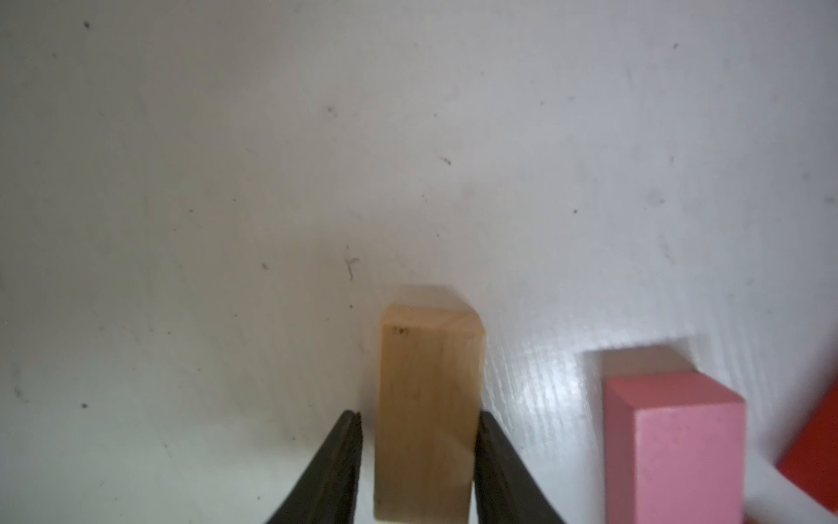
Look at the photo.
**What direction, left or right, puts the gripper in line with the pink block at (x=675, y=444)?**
Right.

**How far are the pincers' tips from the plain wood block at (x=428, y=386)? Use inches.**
Around 1.1 inches.

